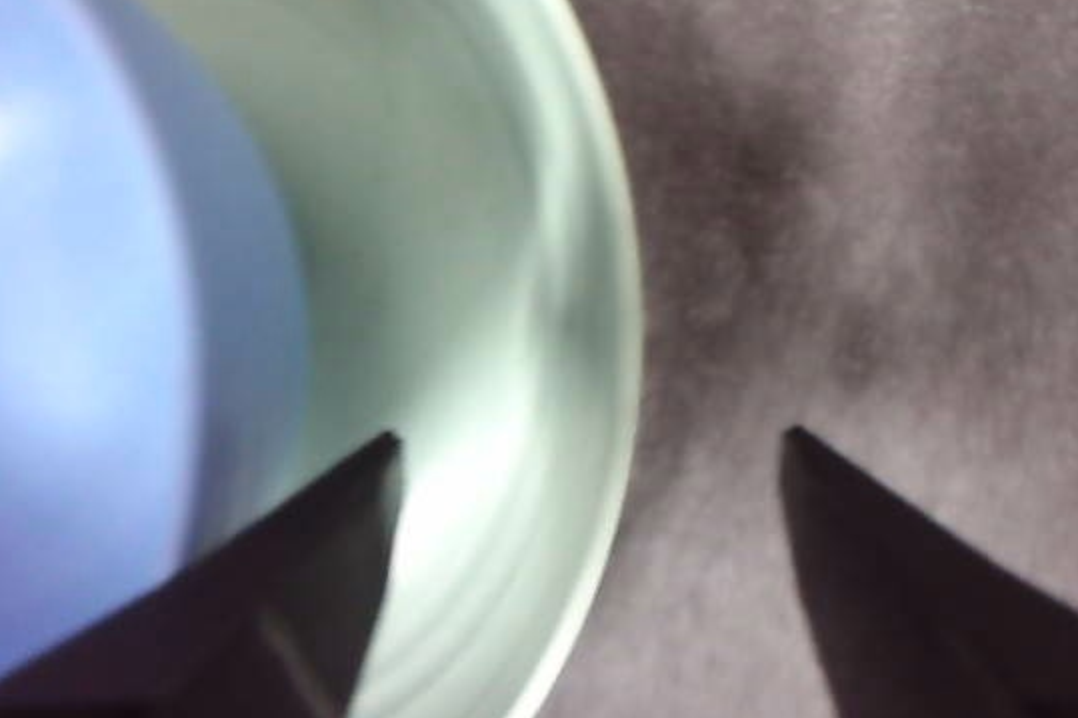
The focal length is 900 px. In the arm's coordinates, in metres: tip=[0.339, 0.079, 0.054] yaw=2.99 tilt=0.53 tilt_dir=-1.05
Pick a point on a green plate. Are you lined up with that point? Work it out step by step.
Green plate: pixel (471, 165)
Spot straight below the gripper: (599, 457)
Gap right in the picture ≈ -0.029 m
Gap up in the picture ≈ 0.043 m
Picture right, in the arm's axes = (cos(yaw), sin(yaw)) = (cos(2.99), sin(2.99)) = (-0.989, 0.151)
Picture up, in the arm's axes = (-sin(yaw), cos(yaw)) = (-0.151, -0.989)
Move = gap right × picture right + gap up × picture up = -0.029 × (-0.989, 0.151) + 0.043 × (-0.151, -0.989) = (0.022, -0.047) m
Target = tip + move = (0.339, 0.079) + (0.022, -0.047) = (0.361, 0.032) m
Distance to move = √(0.022² + (-0.047)²) = 0.052 m
Lined up (within 0.02 m)? 0.052 ≥ 0.02, so no
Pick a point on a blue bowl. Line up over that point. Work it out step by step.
Blue bowl: pixel (53, 267)
Spot straight below the gripper: (599, 457)
Gap right in the picture ≈ -0.111 m
Gap up in the picture ≈ 0.025 m
Picture right, in the arm's axes = (cos(yaw), sin(yaw)) = (cos(2.99), sin(2.99)) = (-0.989, 0.151)
Picture up, in the arm's axes = (-sin(yaw), cos(yaw)) = (-0.151, -0.989)
Move = gap right × picture right + gap up × picture up = -0.111 × (-0.989, 0.151) + 0.025 × (-0.151, -0.989) = (0.106, -0.041) m
Target = tip + move = (0.339, 0.079) + (0.106, -0.041) = (0.445, 0.038) m
Distance to move = √(0.106² + (-0.041)²) = 0.114 m
Lined up before the move (within 0.02 m)? 0.114 ≥ 0.02, so no
